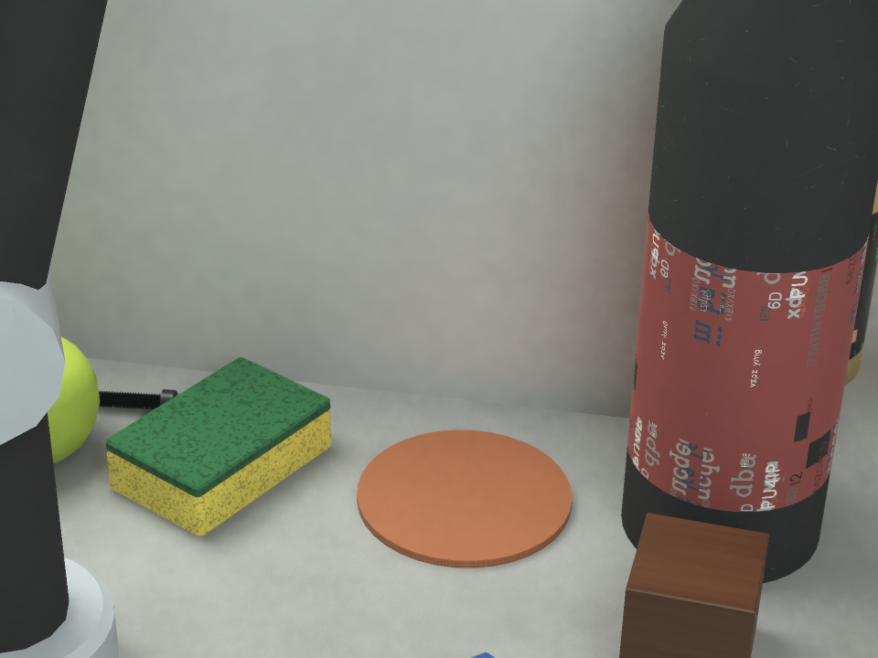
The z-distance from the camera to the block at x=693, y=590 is 28.1 inches.
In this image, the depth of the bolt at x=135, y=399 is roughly 35.0 inches.
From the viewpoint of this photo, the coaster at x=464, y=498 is 32.8 inches away.
